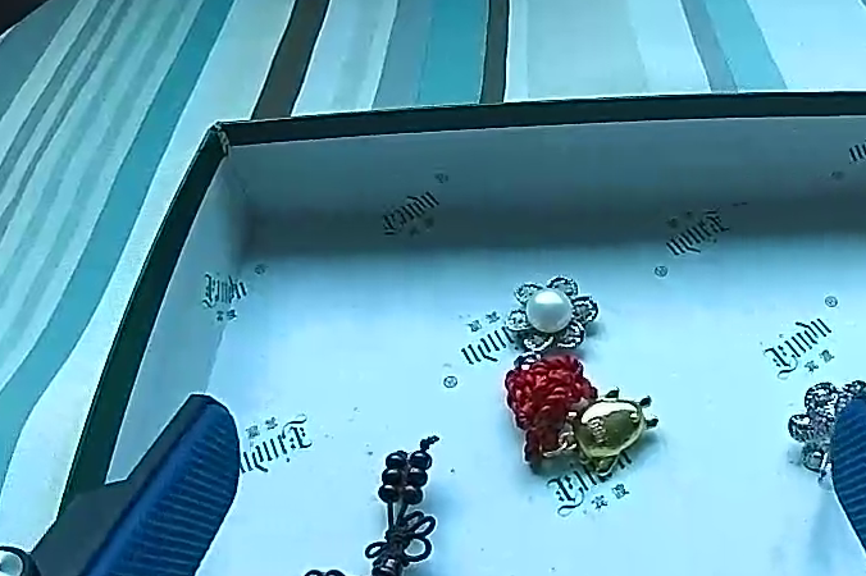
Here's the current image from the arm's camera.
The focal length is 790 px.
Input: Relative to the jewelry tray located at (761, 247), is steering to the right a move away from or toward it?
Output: toward
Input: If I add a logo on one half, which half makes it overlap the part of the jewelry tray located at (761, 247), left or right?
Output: right
